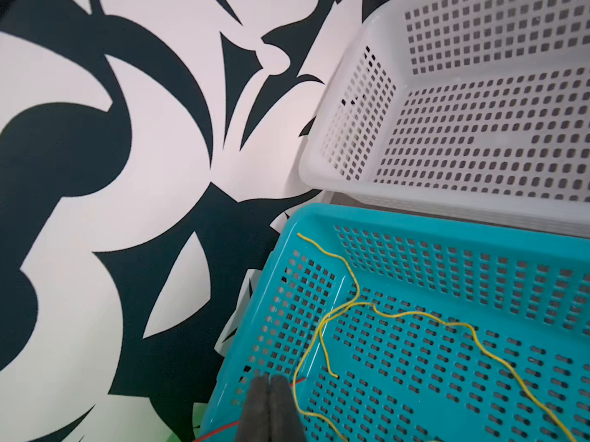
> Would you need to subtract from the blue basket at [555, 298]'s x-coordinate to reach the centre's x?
yes
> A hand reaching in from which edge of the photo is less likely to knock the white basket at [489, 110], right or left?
left
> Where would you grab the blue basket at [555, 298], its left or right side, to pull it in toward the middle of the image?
left
